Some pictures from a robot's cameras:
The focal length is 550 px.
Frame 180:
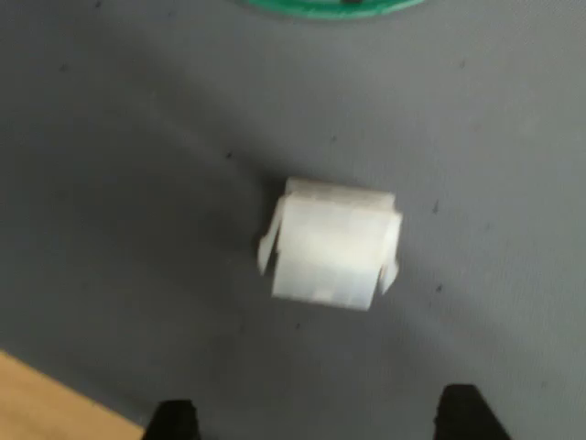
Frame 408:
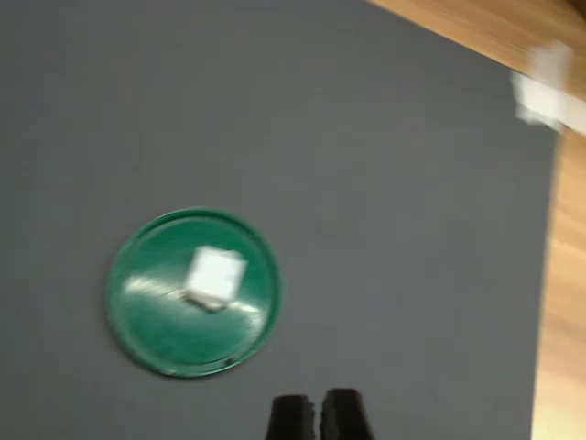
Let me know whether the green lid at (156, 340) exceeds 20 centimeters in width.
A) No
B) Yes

A) No

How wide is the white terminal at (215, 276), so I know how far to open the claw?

2.7 centimeters

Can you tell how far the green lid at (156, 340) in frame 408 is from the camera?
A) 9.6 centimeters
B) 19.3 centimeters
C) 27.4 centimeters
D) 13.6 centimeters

C) 27.4 centimeters

